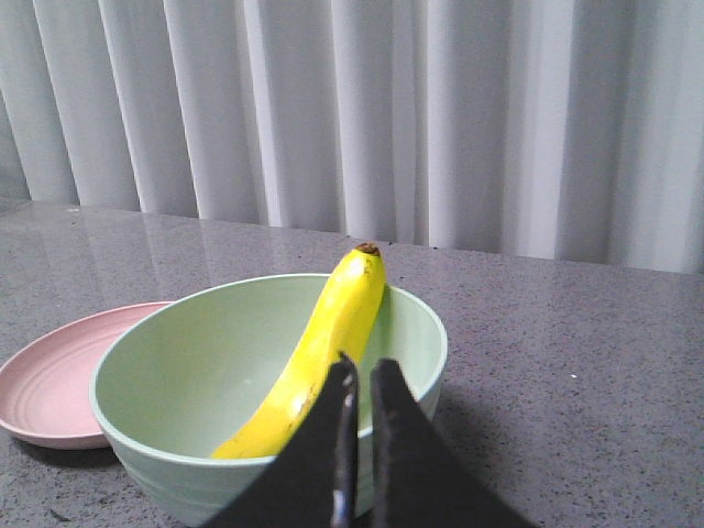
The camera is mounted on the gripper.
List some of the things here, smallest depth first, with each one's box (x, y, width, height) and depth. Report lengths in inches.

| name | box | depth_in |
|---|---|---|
| yellow banana | [211, 243, 175, 216] | 13.7 |
| light green bowl | [90, 274, 357, 252] | 14.1 |
| pink plate | [0, 301, 169, 149] | 17.6 |

